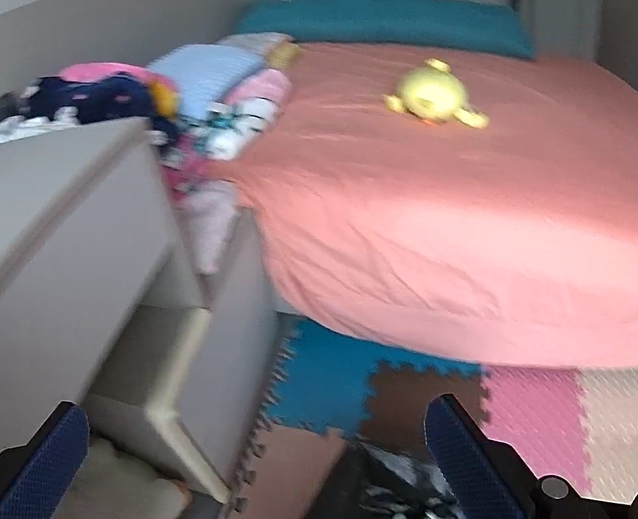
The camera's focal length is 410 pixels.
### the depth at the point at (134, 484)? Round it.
~24 inches

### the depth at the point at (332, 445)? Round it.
~33 inches

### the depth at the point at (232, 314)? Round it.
~28 inches

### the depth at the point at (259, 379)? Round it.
~36 inches

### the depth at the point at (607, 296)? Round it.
~29 inches

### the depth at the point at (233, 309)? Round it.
~29 inches

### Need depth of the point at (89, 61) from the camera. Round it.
~34 inches

